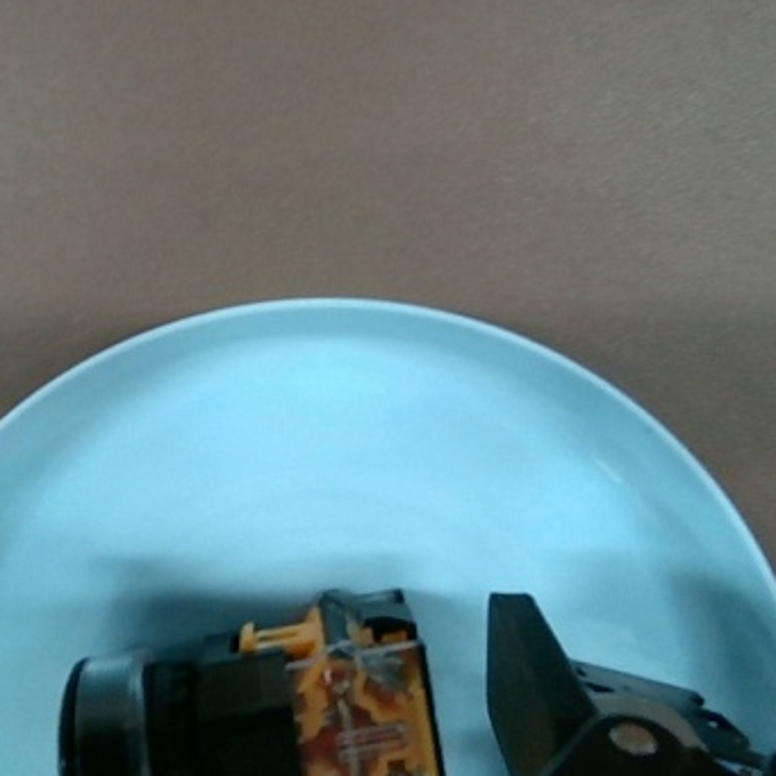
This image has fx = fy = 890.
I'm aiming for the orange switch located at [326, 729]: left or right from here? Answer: right
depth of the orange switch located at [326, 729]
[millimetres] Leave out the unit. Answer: 147
